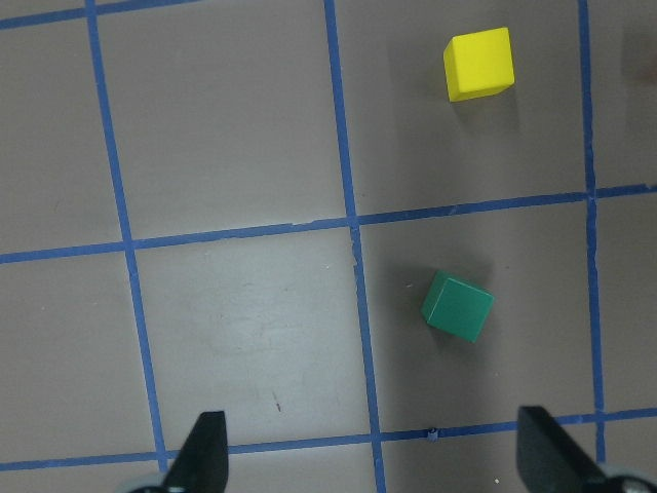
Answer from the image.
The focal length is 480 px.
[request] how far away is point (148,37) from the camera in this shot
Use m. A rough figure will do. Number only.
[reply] 0.48
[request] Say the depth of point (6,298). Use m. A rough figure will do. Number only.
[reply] 0.52
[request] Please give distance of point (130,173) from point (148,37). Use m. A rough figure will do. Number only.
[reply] 0.14
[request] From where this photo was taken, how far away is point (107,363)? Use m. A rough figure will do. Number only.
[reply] 0.52
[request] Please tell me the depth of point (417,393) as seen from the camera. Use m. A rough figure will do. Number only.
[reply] 0.51
